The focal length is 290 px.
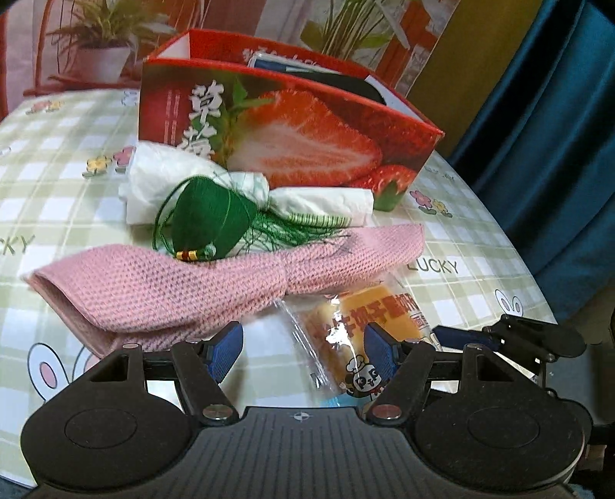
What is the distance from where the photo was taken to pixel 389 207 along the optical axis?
0.350m

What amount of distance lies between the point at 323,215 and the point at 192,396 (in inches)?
8.93

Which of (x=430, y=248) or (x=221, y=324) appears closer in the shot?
(x=221, y=324)

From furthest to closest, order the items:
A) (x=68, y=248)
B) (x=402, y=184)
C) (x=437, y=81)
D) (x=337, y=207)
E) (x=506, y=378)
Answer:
(x=437, y=81)
(x=402, y=184)
(x=337, y=207)
(x=68, y=248)
(x=506, y=378)

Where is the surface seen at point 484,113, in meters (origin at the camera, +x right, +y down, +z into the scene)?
(0.522, -0.420, 0.626)

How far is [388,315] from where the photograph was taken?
0.653 ft

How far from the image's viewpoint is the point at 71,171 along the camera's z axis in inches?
8.94

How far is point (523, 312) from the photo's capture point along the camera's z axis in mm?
333

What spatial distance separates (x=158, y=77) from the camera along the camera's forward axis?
17.6 centimetres

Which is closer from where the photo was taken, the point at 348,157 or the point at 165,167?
the point at 165,167

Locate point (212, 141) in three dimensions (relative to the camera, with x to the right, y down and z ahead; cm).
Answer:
(-8.1, -10.7, 23.7)

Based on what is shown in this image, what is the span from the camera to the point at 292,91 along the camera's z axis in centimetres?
21.2

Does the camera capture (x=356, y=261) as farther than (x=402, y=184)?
No

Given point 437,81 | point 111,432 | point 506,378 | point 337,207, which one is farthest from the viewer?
point 437,81

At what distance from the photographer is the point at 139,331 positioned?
15.3cm

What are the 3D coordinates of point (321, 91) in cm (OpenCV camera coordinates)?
(1.6, -14.3, 21.6)

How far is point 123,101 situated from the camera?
344 millimetres

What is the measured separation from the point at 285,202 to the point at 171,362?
0.199 metres

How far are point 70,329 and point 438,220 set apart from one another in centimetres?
45.3

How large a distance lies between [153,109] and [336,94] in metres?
0.158

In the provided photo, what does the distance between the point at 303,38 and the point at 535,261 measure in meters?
0.659

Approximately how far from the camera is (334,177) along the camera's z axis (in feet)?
0.970

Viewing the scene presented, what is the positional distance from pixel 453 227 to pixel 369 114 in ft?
0.811
